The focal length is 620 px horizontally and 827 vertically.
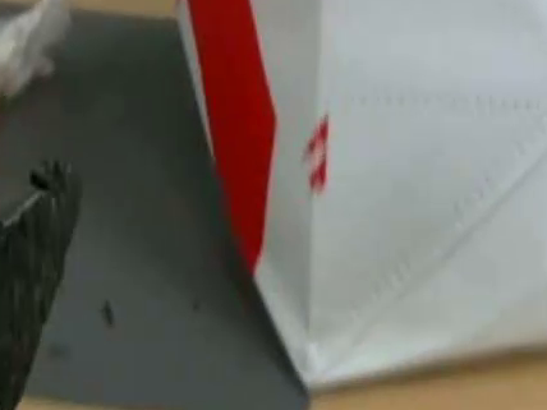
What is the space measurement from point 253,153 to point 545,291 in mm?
129

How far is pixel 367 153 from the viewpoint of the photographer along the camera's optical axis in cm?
22.7

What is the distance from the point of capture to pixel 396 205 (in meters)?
0.234

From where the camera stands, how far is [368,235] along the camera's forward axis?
0.777 ft

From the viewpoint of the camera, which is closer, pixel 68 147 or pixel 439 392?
pixel 439 392

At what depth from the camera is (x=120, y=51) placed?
0.518 meters

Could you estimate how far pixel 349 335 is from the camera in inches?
9.85

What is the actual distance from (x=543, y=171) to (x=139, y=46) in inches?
14.92

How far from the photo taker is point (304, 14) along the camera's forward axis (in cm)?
21.5

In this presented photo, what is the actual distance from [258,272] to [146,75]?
0.844 feet

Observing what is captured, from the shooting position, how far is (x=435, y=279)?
24.5cm

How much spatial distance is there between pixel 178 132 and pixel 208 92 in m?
0.159

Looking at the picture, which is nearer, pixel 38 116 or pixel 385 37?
pixel 385 37

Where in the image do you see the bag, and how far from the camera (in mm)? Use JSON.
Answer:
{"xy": [493, 21], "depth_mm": 216}

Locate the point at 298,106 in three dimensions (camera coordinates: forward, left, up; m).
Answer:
(0.227, -0.009, 0.027)

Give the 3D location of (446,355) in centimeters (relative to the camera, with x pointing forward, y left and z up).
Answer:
(25.4, -7.1, -4.7)

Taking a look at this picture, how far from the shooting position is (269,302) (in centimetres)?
26.6

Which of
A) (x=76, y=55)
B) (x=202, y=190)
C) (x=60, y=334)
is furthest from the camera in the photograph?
(x=76, y=55)
